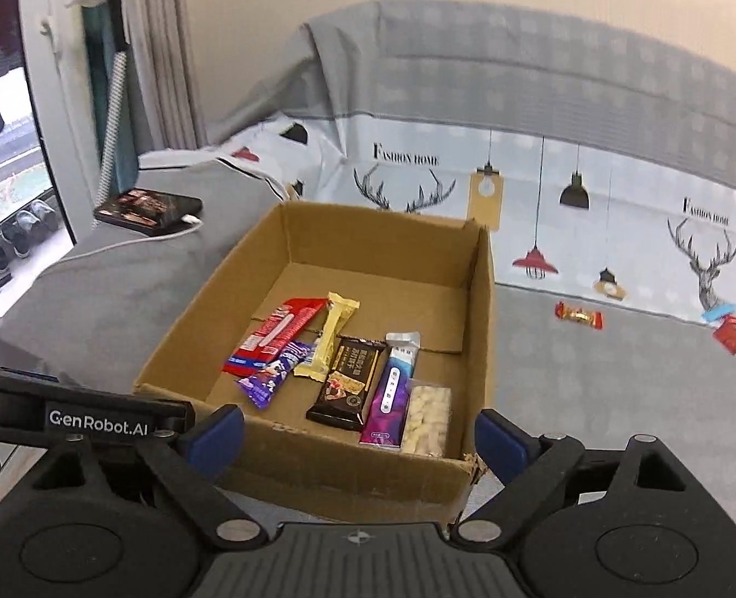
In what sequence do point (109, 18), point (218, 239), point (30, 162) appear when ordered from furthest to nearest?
point (30, 162)
point (109, 18)
point (218, 239)

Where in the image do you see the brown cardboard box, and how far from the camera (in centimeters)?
[319, 475], 29.0 centimeters

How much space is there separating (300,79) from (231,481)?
28.44 inches

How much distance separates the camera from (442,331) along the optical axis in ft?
1.596

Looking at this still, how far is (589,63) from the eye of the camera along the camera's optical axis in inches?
22.60

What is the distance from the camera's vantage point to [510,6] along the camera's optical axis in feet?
1.915

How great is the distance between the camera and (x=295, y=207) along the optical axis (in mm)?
543

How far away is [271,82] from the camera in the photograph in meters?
0.718

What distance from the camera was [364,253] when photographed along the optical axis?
563mm

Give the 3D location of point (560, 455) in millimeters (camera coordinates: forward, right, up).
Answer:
(80, 43, -34)

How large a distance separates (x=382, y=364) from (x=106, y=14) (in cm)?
90.8

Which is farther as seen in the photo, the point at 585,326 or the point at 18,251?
the point at 18,251

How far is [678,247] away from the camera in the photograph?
597 mm

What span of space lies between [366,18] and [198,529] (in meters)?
0.823

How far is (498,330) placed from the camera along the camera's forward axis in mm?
529

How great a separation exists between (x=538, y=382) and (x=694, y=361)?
11.03 inches

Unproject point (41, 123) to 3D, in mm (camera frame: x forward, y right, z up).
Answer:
(755, -861, 479)

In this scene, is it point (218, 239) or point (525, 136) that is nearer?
point (218, 239)
